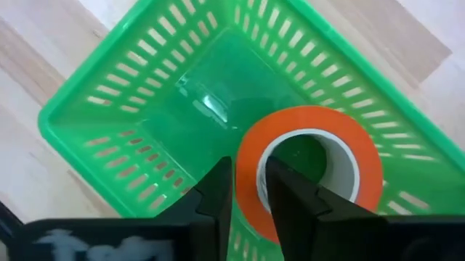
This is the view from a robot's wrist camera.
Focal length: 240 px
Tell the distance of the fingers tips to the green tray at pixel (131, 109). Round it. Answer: 0.09 m in a straight line.
